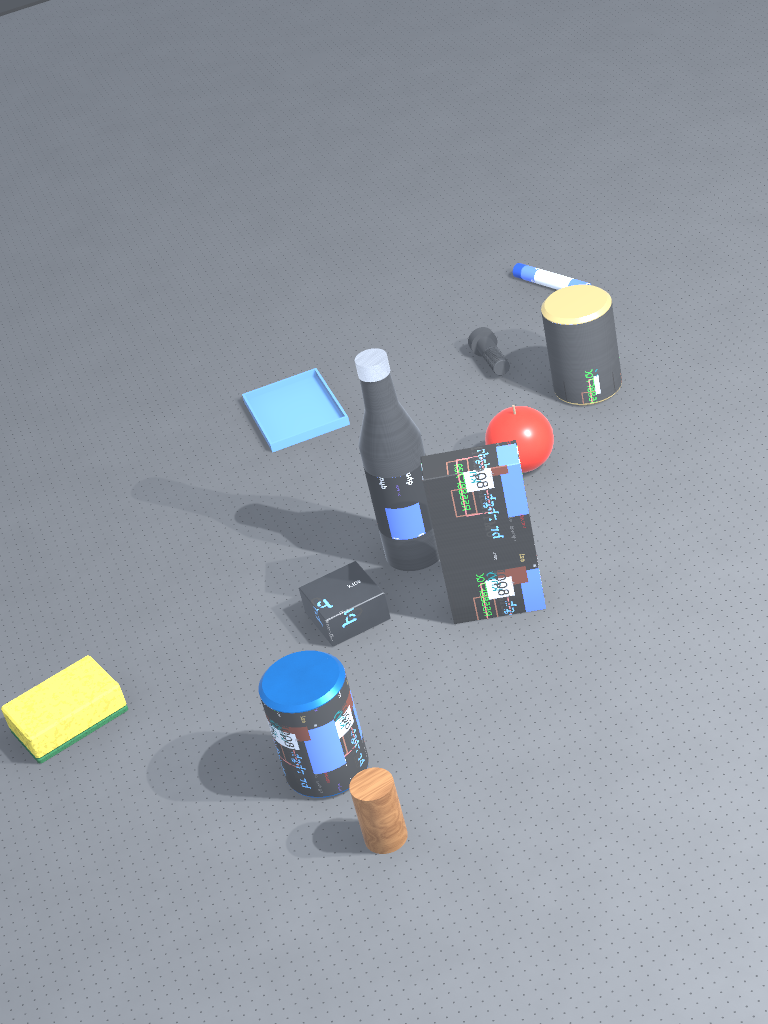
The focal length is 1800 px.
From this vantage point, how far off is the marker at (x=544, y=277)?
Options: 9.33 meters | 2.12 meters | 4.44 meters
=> 2.12 meters
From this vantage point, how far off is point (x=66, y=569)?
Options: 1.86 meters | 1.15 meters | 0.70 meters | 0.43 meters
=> 1.86 meters
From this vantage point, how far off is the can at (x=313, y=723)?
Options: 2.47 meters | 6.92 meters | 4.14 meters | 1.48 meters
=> 1.48 meters
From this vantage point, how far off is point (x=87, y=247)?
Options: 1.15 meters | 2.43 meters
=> 2.43 meters
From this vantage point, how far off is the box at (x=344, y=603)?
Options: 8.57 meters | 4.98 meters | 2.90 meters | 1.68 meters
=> 1.68 meters
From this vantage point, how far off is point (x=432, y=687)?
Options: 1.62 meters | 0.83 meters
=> 1.62 meters
